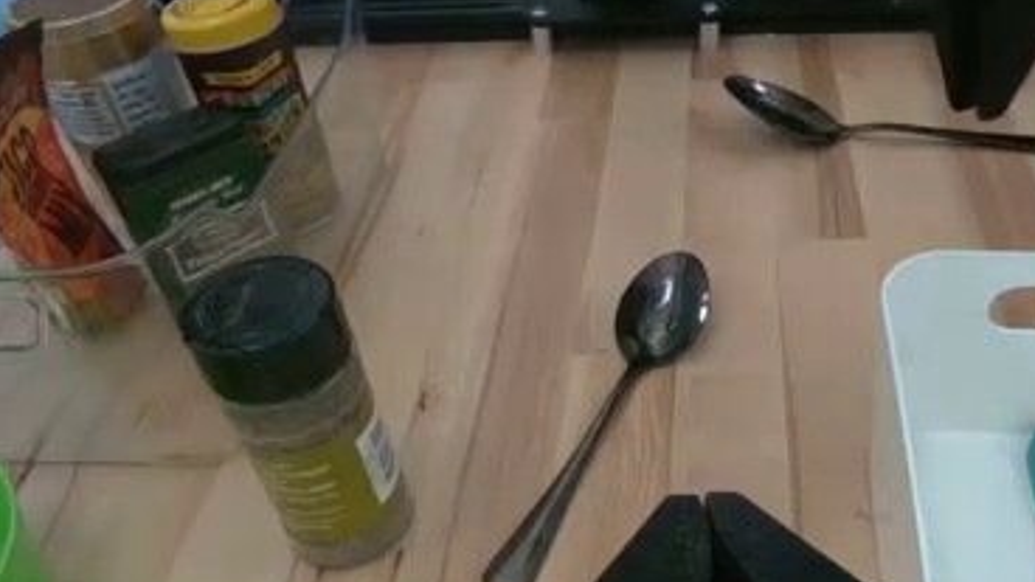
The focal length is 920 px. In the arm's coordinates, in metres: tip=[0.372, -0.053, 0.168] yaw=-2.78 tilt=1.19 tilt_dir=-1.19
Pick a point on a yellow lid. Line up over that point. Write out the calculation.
Yellow lid: pixel (220, 18)
Going straight down, the gripper lands: below the image
Offset right in the image ≈ -0.187 m
Offset up in the image ≈ 0.318 m
Image right, in the arm's axes = (cos(yaw), sin(yaw)) = (cos(-2.78), sin(-2.78)) = (-0.935, -0.354)
Image up, in the arm's axes = (-sin(yaw), cos(yaw)) = (0.354, -0.935)
Move = offset right * image right + offset up * image up = -0.187 * (-0.935, -0.354) + 0.318 * (0.354, -0.935) = (0.287, -0.231) m
New position = tip + move = (0.372, -0.053) + (0.287, -0.231) = (0.659, -0.284) m
Distance to move = sqrt(0.287^2 + (-0.231)^2) = 0.368 m
Lined up to begin with (within 0.02 m)? 0.368 >= 0.02, so no
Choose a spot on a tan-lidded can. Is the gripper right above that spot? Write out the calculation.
Tan-lidded can: pixel (113, 80)
Going straight down, the gripper lands: below the image
Offset right in the image ≈ -0.242 m
Offset up in the image ≈ 0.314 m
Image right, in the arm's axes = (cos(yaw), sin(yaw)) = (cos(-2.78), sin(-2.78)) = (-0.935, -0.354)
Image up, in the arm's axes = (-sin(yaw), cos(yaw)) = (0.354, -0.935)
Move = offset right * image right + offset up * image up = -0.242 * (-0.935, -0.354) + 0.314 * (0.354, -0.935) = (0.337, -0.208) m
New position = tip + move = (0.372, -0.053) + (0.337, -0.208) = (0.709, -0.261) m
Distance to move = sqrt(0.337^2 + (-0.208)^2) = 0.396 m
Lined up (within 0.02 m)? 0.396 >= 0.02, so no
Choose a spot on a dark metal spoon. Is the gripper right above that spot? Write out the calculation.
Dark metal spoon: pixel (665, 305)
Going straight down, the gripper lands: below the image
Offset right in the image ≈ -0.005 m
Offset up in the image ≈ 0.234 m
Image right, in the arm's axes = (cos(yaw), sin(yaw)) = (cos(-2.78), sin(-2.78)) = (-0.935, -0.354)
Image up, in the arm's axes = (-sin(yaw), cos(yaw)) = (0.354, -0.935)
Move = offset right * image right + offset up * image up = -0.005 * (-0.935, -0.354) + 0.234 * (0.354, -0.935) = (0.088, -0.217) m
New position = tip + move = (0.372, -0.053) + (0.088, -0.217) = (0.460, -0.270) m
Distance to move = sqrt(0.088^2 + (-0.217)^2) = 0.234 m
Lined up (within 0.02 m)? 0.234 >= 0.02, so no
